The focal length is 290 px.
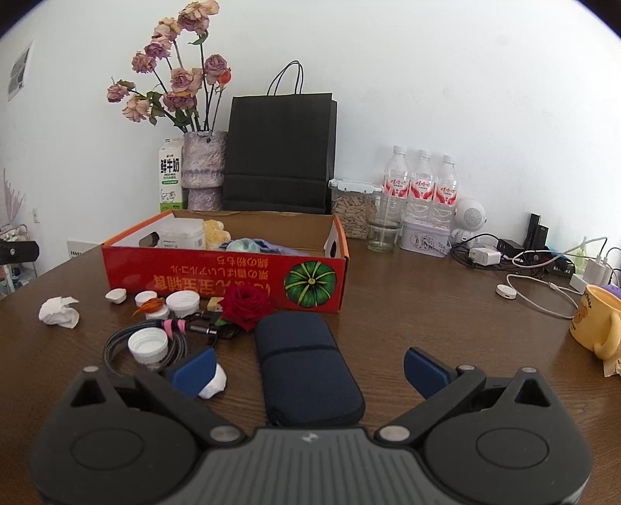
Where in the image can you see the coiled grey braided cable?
(117,344)

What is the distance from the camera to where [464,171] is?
0.630 m

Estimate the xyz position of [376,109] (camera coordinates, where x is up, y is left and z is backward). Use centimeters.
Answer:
(42.7, -16.2, -62.0)

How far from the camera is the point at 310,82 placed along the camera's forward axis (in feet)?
2.036

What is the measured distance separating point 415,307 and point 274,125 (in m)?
0.500

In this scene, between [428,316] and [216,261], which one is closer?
[216,261]

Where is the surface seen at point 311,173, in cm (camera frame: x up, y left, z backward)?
(23.5, 0.1, -60.8)

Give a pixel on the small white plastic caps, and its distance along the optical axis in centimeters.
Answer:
(183, 302), 31.1 centimeters

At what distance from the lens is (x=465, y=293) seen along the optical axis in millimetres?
428

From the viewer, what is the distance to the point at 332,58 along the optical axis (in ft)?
1.912

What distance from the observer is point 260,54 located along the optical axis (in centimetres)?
60.7

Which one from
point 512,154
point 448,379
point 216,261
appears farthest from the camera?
point 512,154

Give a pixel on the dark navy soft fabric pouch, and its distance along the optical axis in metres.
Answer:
(307, 365), 0.218 metres

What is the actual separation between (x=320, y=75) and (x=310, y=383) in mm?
728

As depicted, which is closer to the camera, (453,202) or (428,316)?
(428,316)

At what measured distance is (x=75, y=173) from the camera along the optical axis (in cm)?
88.5

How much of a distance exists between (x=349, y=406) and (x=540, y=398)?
142 mm

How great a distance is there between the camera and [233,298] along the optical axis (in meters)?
0.294

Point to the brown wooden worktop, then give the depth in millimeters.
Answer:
[427,311], 369 millimeters

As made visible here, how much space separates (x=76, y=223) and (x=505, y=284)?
5.149 feet

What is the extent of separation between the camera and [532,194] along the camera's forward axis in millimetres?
598
